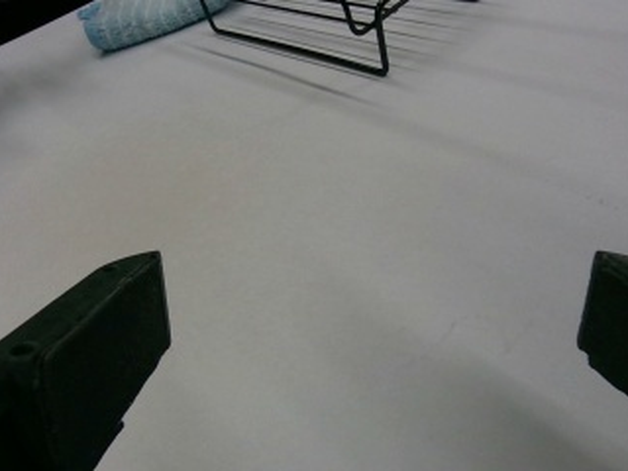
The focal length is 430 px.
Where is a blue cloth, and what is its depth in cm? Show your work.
Location: (120, 22)
Edges: (85, 25), (189, 25)
Apparent size = 189 - 85 = 104 px
Actual size ≈ 9.2 cm
Distance = focal length × actual size / apparent size = 430 × 9.2 / 104 = 38.0 cm
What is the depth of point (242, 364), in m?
0.15
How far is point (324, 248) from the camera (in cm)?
18.3
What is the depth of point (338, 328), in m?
0.16
